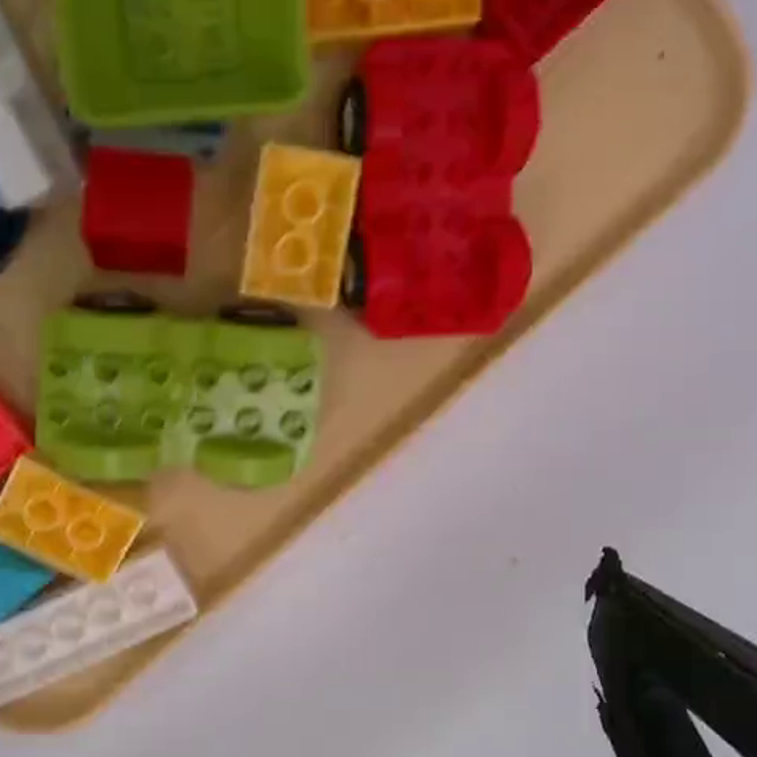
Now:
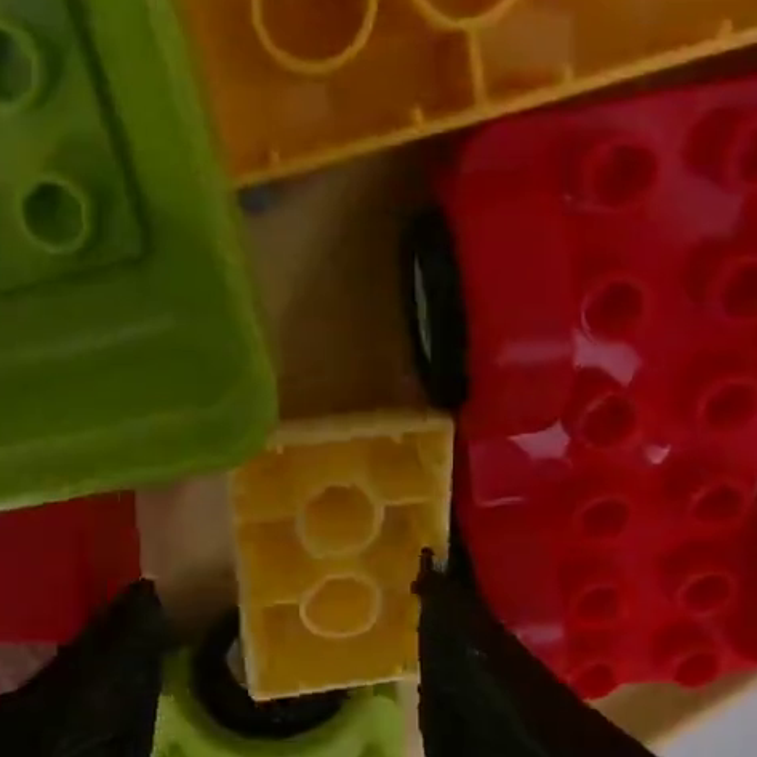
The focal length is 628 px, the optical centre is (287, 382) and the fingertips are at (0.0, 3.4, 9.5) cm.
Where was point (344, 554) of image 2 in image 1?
[302, 222]
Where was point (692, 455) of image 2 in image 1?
[453, 196]
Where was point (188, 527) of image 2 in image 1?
[212, 253]
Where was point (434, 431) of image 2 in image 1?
[351, 163]
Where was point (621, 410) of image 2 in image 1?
[426, 169]
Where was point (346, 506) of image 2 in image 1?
[307, 196]
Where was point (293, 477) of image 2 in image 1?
[286, 174]
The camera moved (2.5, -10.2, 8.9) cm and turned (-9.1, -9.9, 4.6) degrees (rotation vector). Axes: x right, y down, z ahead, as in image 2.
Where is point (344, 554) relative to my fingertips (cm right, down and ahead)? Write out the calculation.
In image 1: (302, 222)
Lens distortion: small
Corrected for the turn = (302, 222) rotated by (9.1, 9.9, -4.6) degrees = (398, 101)
Parallax in y = 101 − 554 = -453 px
Pixels from centre = 101 − 382 = -281 px
Depth = (focal length × move down − pixels from centre × move ahead) ÷ parallax = (628 × (-10.2) − (-281) × 8.9) ÷ (-453) = (-6405.6 − (-2500.9)) ÷ (-453) = -3904.7 ÷ (-453) = 8.6 cm
Right of the camera = (x − centre x) × depth ÷ focal length = (344 − 287) × 8.6 ÷ 628 = 0.8 cm
Down from the camera = (y − centre y) × depth ÷ focal length = (554 − 382) × 8.6 ÷ 628 = 2.4 cm
Offset = (right, down, depth) − fingertips = (0.8, 2.4, 8.6) − (0.0, 3.4, 9.5) = (0.8, -1.0, -0.9) cm
Between the fingers? maybe
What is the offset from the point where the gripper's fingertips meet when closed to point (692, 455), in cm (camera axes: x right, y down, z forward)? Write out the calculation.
In image 1: (453, 196)
Lens distortion: small
Corrected for the turn = (453, 196) rotated by (9.1, 9.9, -4.6) degrees = (570, 45)
Parallax in y = 45 − 455 = -410 px
Pixels from centre = 45 − 382 = -337 px
Depth = (focal length × move down − pixels from centre × move ahead) ÷ parallax = (628 × (-10.2) − (-337) × 8.9) ÷ (-410) = (-6405.6 − (-2999.3)) ÷ (-410) = -3406.3 ÷ (-410) = 8.3 cm
Right of the camera = (x − centre x) × depth ÷ focal length = (692 − 287) × 8.3 ÷ 628 = 5.4 cm
Down from the camera = (y − centre y) × depth ÷ focal length = (455 − 382) × 8.3 ÷ 628 = 1.0 cm
Offset = (right, down, depth) − fingertips = (5.4, 1.0, 8.3) − (0.0, 3.4, 9.5) = (5.4, -2.4, -1.2) cm
Between the fingers? no
